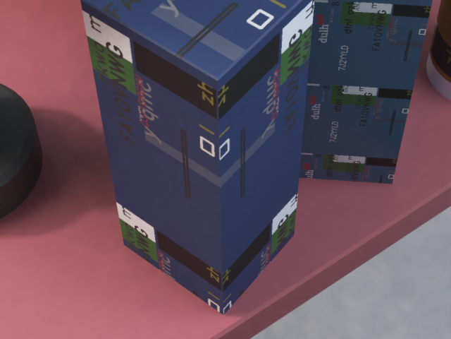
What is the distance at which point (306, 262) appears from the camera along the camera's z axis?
564mm

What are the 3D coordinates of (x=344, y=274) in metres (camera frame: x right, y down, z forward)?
(0.072, 0.063, 0.588)

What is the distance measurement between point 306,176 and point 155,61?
0.21 metres

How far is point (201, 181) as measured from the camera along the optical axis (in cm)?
45.2

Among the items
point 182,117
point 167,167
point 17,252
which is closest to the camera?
point 182,117

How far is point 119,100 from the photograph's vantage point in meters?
0.45

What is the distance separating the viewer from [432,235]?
65.52 inches

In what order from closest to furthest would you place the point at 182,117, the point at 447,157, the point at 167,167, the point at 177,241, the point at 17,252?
1. the point at 182,117
2. the point at 167,167
3. the point at 177,241
4. the point at 17,252
5. the point at 447,157

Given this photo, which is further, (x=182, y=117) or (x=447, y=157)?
(x=447, y=157)

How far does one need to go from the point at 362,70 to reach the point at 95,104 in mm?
199

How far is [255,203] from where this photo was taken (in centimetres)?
49.3

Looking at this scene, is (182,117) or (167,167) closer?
(182,117)

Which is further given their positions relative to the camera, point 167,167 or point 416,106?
point 416,106

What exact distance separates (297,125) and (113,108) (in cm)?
9.3

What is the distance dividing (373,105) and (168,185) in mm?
133

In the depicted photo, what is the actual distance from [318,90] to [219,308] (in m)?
0.13

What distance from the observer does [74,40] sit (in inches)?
26.41

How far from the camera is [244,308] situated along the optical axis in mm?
547

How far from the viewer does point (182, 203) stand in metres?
0.48

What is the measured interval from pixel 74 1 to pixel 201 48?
1.059 ft

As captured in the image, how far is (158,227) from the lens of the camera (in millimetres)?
521

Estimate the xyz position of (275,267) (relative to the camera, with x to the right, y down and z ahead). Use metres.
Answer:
(0.029, 0.056, 0.563)

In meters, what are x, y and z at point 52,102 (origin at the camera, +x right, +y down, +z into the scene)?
(-0.114, -0.044, 0.638)
